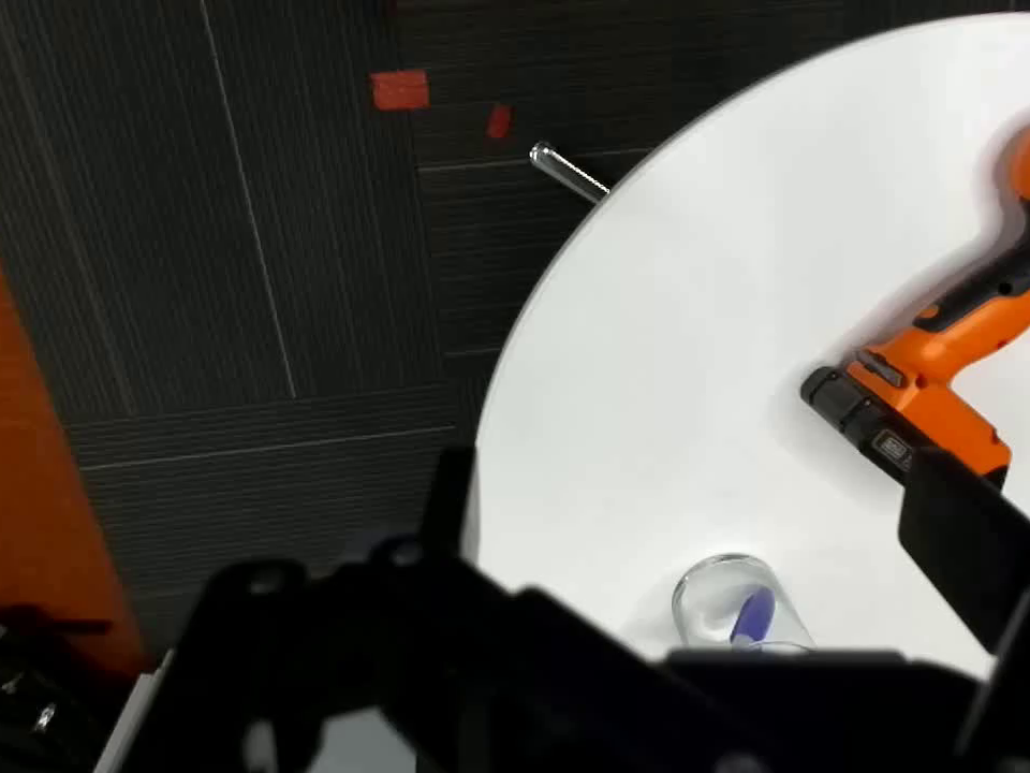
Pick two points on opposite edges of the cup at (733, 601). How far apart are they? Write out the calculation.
True size: about 8.0 cm
Edge pixels: (672, 598), (793, 605)
Apparent size = sqrt((793 - 672)^2 + (605 - 598)^2) = 121 px
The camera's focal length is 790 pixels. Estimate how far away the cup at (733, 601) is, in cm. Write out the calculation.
Depth = focal length * true size / apparent size = 790 * 8.0 / 121 = 52.2 cm
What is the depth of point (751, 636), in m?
0.49
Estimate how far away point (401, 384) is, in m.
1.19
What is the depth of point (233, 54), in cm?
97.2
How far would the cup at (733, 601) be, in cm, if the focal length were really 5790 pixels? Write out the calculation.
Depth = focal length * true size / apparent size = 5790 * 8.0 / 121 = 382.8 cm
